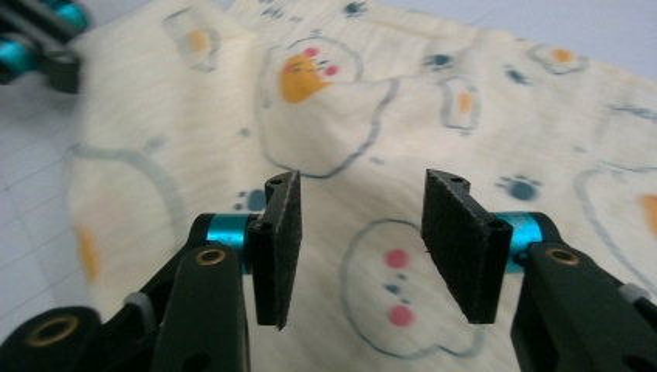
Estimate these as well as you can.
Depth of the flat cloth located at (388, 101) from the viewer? Approximately 18.8 cm
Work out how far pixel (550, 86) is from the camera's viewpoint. Approximately 19.7 cm
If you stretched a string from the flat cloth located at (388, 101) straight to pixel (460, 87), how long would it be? Approximately 4.5 cm
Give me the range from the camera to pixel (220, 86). Approximately 19.2 cm
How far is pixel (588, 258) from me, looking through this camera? Approximately 6.6 cm
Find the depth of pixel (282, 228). Approximately 7.8 cm
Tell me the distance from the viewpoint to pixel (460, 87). Approximately 19.5 cm
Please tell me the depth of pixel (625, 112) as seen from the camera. Approximately 18.5 cm
